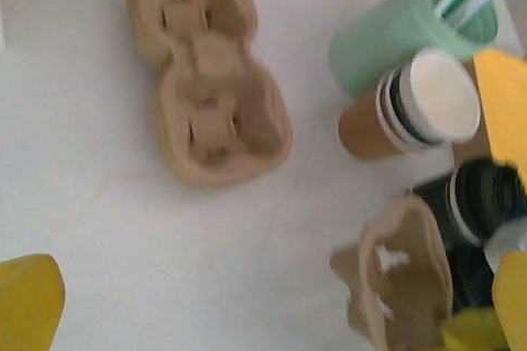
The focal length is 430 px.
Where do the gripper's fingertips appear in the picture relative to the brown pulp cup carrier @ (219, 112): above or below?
The gripper's fingertips appear below the brown pulp cup carrier @ (219, 112) in the picture.
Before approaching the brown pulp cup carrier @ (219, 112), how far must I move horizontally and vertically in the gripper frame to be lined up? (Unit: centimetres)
Go 4.9 centimetres to the left and 9.5 centimetres down.
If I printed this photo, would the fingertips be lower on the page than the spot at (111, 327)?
No.
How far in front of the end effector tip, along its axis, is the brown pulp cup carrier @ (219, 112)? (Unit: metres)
Around 0.282 metres forward.
